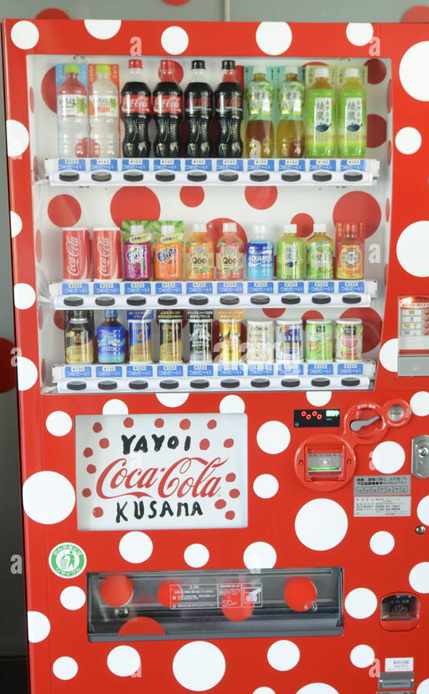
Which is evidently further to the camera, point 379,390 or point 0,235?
point 0,235

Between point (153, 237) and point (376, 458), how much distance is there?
97 cm

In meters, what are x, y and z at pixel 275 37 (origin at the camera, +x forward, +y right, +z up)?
(2.51, 0.18, 0.90)

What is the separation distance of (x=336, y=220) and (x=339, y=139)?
25 cm

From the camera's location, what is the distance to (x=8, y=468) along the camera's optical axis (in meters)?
3.63

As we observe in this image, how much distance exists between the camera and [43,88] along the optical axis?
263 cm

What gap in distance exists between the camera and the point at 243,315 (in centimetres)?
271

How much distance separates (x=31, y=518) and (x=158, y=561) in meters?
0.42

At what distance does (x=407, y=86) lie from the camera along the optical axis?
8.24 ft

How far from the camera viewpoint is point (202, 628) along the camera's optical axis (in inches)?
105

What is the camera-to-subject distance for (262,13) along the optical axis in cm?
346

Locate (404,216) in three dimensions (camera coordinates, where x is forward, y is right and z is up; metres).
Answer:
(2.54, 0.57, 0.39)

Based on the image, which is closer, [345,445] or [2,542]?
[345,445]

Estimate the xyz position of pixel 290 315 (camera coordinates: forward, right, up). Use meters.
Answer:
(2.75, 0.25, 0.10)

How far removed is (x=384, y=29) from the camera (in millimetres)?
2494

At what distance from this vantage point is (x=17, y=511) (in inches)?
144

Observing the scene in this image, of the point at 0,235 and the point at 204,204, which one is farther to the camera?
the point at 0,235

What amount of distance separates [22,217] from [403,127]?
1.15m

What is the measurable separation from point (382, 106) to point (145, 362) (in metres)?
1.10

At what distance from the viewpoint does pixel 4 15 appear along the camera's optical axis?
3.45 m

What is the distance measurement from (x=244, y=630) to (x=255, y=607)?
0.31 feet
